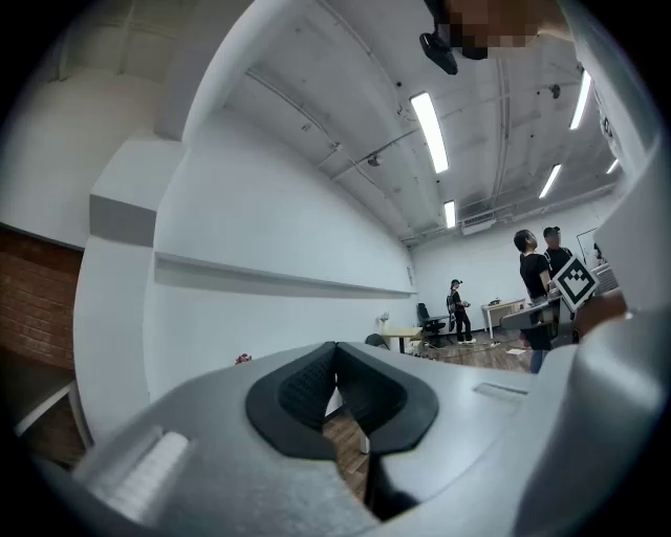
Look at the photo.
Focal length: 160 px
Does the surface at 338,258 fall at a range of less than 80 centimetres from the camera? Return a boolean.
False
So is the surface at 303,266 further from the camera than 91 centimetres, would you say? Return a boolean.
True
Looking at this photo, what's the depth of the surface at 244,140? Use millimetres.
1185 millimetres.
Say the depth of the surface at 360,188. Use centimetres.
259.2 centimetres.
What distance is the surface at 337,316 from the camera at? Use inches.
71.2 inches.
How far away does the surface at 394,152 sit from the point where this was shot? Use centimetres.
212.2 centimetres.
